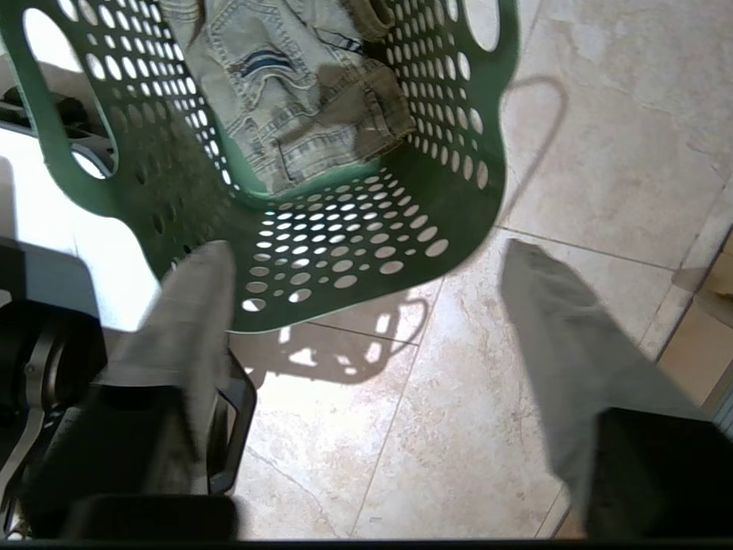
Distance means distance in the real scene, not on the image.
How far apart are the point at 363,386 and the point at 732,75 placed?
0.676m

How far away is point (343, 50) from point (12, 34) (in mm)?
344

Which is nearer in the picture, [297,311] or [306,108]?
[297,311]

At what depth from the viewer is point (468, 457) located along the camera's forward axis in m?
0.883

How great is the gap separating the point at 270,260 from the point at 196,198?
0.096 metres

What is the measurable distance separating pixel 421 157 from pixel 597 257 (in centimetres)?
37.5

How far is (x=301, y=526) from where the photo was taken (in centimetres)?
90.6

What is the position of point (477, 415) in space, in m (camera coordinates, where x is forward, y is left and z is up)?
(0.850, -0.187, -0.244)

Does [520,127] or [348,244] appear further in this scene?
[520,127]

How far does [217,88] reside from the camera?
0.583 m

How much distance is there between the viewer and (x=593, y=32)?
637 millimetres

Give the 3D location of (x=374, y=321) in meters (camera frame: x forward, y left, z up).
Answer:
(0.763, -0.008, -0.074)

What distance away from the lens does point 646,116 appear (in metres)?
0.685

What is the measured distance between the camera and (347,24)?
0.515 metres

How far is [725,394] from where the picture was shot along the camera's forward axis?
0.724 metres

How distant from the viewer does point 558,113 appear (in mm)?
671

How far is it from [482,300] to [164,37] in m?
0.559

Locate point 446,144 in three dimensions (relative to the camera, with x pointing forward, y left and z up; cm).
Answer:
(46.4, -7.3, 12.2)

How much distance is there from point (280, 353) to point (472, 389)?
1.075 ft

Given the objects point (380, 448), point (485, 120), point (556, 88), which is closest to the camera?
point (485, 120)

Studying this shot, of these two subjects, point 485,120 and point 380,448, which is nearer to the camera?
point 485,120

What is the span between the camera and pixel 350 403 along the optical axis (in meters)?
0.815

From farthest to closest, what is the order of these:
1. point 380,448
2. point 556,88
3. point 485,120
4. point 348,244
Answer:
point 380,448
point 556,88
point 348,244
point 485,120
